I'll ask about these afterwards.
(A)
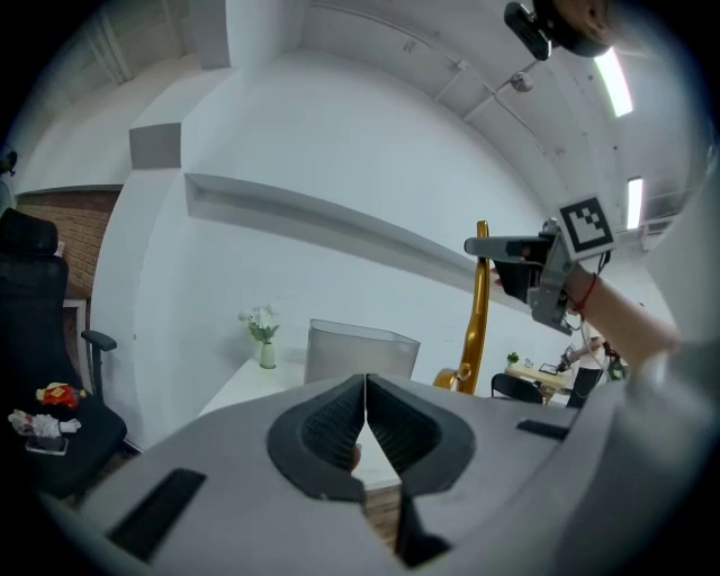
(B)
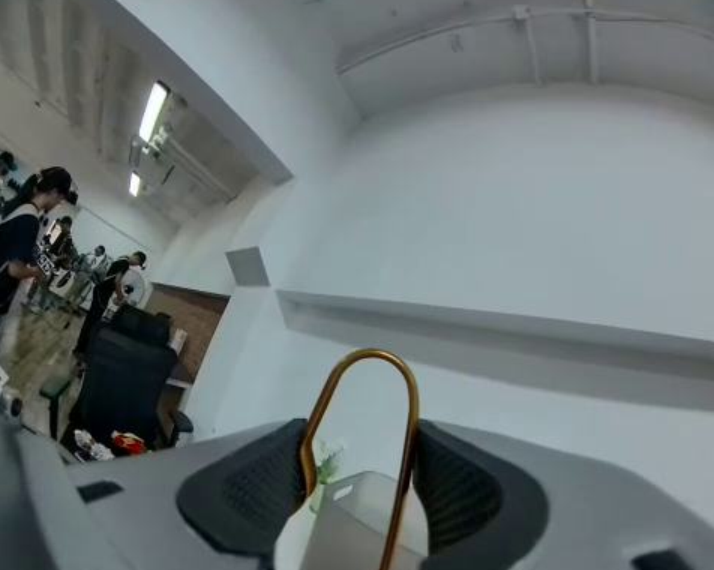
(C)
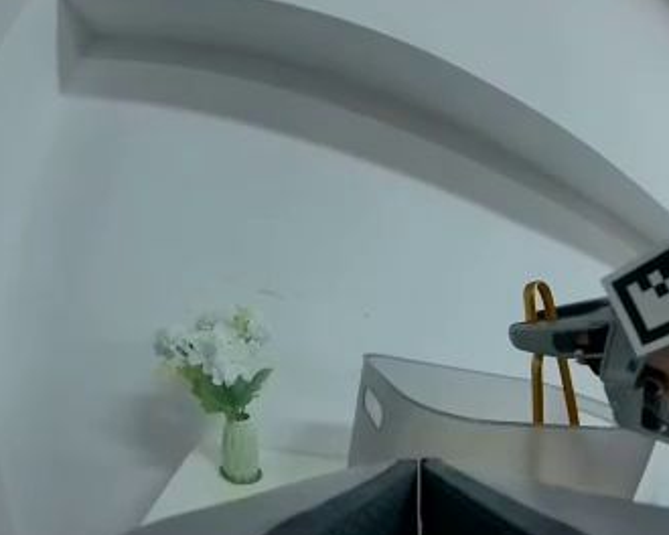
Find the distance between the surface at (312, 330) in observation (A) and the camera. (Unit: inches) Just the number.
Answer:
17.7
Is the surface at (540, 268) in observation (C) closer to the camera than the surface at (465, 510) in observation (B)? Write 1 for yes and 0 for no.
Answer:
0
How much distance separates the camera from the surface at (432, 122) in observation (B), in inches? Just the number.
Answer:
49.1
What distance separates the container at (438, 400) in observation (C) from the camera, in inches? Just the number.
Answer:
16.2
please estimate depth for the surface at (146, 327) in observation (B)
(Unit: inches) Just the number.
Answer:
41.3
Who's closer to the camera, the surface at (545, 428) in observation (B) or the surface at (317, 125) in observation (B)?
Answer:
surface at (545, 428) in observation (B)
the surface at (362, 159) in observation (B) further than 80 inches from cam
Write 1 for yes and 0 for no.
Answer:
0
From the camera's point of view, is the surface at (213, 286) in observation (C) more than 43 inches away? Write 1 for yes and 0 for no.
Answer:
0
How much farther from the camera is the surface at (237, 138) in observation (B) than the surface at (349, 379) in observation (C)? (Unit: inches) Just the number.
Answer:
23.3
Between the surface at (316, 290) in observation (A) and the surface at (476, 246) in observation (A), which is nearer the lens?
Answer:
surface at (476, 246) in observation (A)
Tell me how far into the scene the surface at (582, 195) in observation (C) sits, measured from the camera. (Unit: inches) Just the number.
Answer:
25.3
